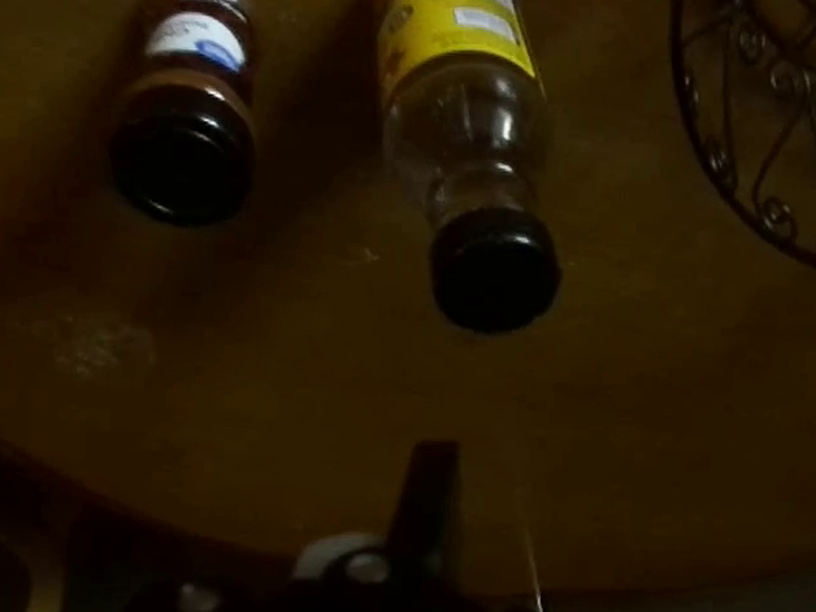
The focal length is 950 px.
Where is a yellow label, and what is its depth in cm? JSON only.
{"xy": [448, 3], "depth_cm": 36.3}
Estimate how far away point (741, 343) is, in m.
0.621
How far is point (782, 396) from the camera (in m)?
0.664
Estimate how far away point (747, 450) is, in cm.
69.9
